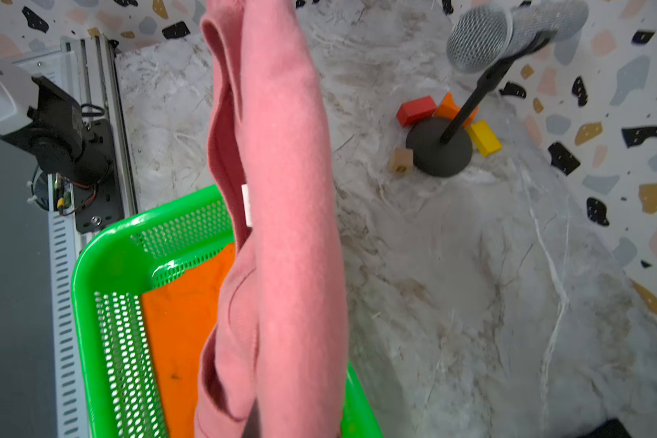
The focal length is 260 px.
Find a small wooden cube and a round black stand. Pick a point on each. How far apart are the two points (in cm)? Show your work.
Small wooden cube: pixel (401, 159), depth: about 43.6 cm
Round black stand: pixel (440, 159), depth: about 44.9 cm
Offset across the image: about 7.2 cm
Depth offset = 44.9 - 43.6 = 1.3 cm
Straight-line distance = sqrt(offset across the image^2 + depth offset^2) = sqrt(7.2^2 + 1.3^2) = 7.3 cm
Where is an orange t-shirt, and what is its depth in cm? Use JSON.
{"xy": [181, 306], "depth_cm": 36.9}
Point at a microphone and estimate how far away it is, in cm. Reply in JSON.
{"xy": [492, 33], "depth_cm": 22.8}
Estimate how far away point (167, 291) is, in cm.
37.7
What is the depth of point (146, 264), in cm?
38.6
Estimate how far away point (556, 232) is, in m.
0.430
